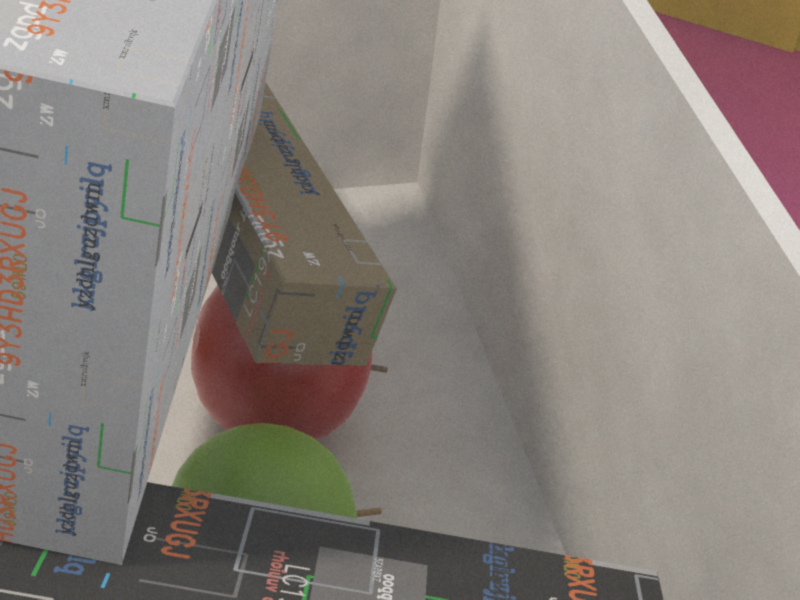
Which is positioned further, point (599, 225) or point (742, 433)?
point (599, 225)

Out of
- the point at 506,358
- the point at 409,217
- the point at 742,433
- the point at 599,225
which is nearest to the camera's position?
the point at 742,433

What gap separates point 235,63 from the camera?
0.443m

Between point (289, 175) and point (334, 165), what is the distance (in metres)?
0.168

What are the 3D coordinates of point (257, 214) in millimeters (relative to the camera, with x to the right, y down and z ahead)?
(-51, -31, 541)

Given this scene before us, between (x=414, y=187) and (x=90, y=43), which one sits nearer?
(x=90, y=43)

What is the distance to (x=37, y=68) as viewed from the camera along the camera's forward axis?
32.3cm

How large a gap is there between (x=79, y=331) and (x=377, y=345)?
311 millimetres

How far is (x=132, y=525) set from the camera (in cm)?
43.2

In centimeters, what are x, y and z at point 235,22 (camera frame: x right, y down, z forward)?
(-4.5, -7.7, 41.7)

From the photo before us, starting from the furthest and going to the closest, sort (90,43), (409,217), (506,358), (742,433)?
(409,217) → (506,358) → (742,433) → (90,43)

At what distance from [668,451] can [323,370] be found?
5.81 inches

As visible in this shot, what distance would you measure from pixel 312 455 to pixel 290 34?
9.21 inches

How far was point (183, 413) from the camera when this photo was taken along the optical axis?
63.1 centimetres

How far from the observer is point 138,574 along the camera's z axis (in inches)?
16.65

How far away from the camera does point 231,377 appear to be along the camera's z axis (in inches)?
22.66

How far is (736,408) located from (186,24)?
0.196 meters

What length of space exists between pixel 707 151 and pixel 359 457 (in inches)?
9.36

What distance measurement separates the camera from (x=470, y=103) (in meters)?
0.661

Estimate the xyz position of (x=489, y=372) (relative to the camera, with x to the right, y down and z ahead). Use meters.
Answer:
(0.039, 0.032, 0.666)

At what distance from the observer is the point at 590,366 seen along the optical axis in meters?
0.548

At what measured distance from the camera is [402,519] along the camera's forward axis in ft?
1.969

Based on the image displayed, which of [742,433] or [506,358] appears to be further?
[506,358]
